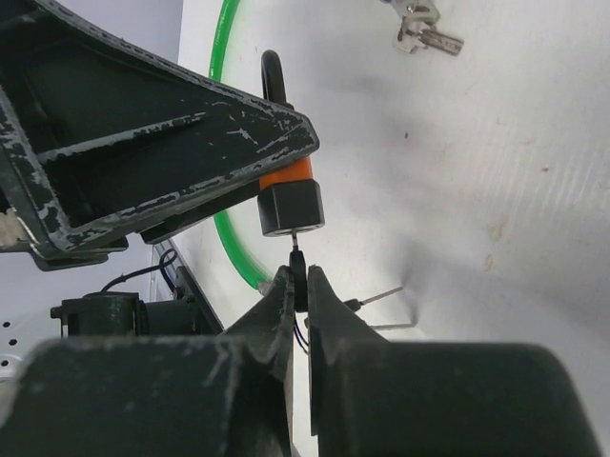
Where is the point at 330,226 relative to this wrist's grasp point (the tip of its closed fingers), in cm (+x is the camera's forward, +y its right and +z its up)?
(8.4, 1.6, 2.1)

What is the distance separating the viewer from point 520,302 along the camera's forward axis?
0.135m

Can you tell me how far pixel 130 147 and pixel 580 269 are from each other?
146 mm

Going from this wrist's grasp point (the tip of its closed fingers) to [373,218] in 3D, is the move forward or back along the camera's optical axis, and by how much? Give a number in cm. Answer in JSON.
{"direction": "forward", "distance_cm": 5.1}

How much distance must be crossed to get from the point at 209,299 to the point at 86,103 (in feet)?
1.147

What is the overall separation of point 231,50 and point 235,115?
298 mm

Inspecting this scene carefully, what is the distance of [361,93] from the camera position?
20.8cm

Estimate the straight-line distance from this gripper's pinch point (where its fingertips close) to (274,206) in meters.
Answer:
0.037

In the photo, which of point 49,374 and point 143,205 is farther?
point 143,205

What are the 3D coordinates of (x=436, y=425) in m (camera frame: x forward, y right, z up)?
(0.030, 0.011, -0.016)

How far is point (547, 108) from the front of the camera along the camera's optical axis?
12.7cm

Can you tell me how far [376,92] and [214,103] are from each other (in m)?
0.110

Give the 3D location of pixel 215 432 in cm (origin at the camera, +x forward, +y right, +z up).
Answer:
(3.0, -0.7, -1.6)

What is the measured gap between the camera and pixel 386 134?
19.2 cm

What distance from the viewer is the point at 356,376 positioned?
0.035m

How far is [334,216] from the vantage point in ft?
0.756

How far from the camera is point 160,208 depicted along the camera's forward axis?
0.104m

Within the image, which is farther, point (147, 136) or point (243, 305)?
point (243, 305)

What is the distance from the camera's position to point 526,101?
0.437ft

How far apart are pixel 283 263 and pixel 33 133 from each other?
0.201 metres

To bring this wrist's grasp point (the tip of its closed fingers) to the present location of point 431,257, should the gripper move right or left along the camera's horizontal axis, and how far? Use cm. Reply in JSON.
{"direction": "right", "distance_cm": 5.8}

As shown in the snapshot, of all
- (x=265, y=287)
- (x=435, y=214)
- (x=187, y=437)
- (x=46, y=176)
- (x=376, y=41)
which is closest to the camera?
(x=187, y=437)

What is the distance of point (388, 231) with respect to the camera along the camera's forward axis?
191 mm

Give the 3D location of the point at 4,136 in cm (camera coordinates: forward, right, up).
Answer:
(9.1, -7.5, 2.4)

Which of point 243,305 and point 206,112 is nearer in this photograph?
point 206,112

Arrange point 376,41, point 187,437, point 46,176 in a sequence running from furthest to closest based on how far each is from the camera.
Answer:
point 376,41, point 46,176, point 187,437

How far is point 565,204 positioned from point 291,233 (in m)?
0.094
